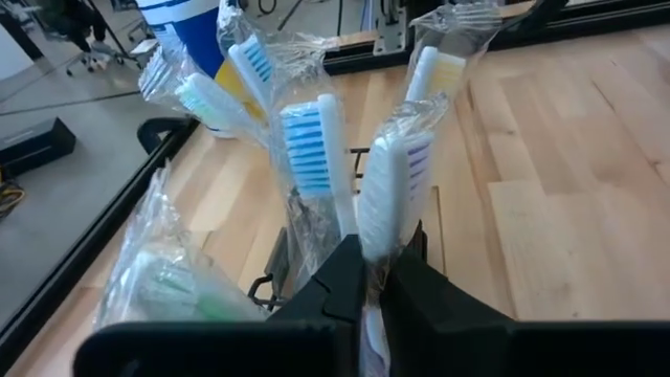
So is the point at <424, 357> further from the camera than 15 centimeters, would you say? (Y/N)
N
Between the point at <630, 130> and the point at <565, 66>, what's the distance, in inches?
About 8.5 inches
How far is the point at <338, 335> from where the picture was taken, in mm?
About 39 millimeters
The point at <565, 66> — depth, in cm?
About 58.0 centimeters
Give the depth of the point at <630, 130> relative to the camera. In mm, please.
About 419 millimeters
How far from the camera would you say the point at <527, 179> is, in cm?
About 38.7 centimeters
